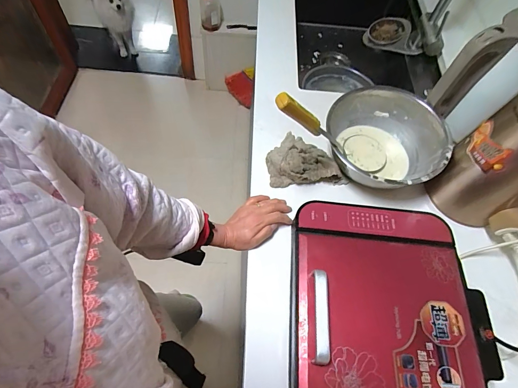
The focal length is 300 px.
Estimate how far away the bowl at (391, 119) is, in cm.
64.2
